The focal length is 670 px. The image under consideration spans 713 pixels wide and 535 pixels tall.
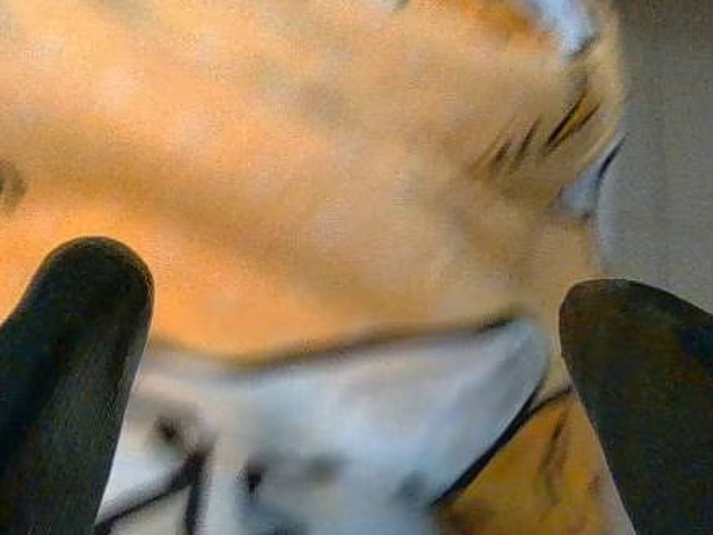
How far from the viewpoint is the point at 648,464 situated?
8.7cm

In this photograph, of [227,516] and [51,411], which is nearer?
[51,411]

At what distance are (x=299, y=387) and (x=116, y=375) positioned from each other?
124mm

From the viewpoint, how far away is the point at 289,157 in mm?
205

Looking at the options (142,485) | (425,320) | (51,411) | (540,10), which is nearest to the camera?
(51,411)

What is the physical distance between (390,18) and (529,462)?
0.181m

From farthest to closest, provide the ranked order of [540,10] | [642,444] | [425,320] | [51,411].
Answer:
[540,10], [425,320], [642,444], [51,411]

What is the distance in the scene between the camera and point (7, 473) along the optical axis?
0.058m

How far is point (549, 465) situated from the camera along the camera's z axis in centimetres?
26.9

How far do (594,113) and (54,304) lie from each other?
30.9 cm

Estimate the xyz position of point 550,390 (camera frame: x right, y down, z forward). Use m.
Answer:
(0.074, 0.047, 0.263)

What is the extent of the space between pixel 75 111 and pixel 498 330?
15.8cm

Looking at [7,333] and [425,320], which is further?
[425,320]

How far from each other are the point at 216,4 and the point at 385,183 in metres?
0.089

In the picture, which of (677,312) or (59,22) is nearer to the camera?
(677,312)

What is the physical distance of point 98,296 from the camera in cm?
8.3

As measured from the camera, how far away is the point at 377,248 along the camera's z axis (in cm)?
21.7

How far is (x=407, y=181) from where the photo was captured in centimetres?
22.8

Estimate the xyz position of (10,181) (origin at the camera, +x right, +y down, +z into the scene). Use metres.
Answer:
(-0.114, -0.028, 0.209)

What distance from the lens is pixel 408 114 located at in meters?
0.259

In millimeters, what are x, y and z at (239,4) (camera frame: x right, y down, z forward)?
(-43, -96, 233)

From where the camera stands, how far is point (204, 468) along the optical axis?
0.190 meters

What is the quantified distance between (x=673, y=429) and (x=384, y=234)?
142 millimetres
